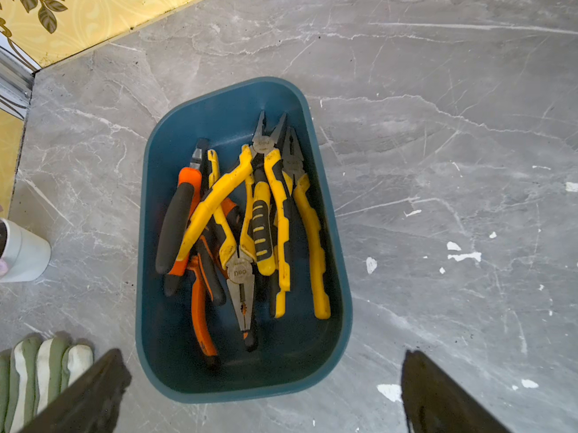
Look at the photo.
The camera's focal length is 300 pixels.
Relative to where the hand is now, is the white-and-green glove at <33, 383> left or right?
[a] left [b] right
[a] left
Which way and how far, on each of its three axes, should the hand travel to reach the teal storage box at <247, 394>?
[a] 0.007 meters to the left, 0.104 meters up, 0.055 meters forward [b] 0.007 meters to the left, 0.104 meters down, 0.055 meters forward
[b] 0.007 meters to the left, 0.104 meters down, 0.055 meters forward
Do the fingers need to come up or go down in the wrist cam's view to aim at the white-and-green glove at <33, 383>?
[a] down [b] up
[a] down
I want to know how far the white-and-green glove at <33, 383> is from the camera.
[a] 0.304 meters [b] 0.166 meters
[a] 0.304 meters
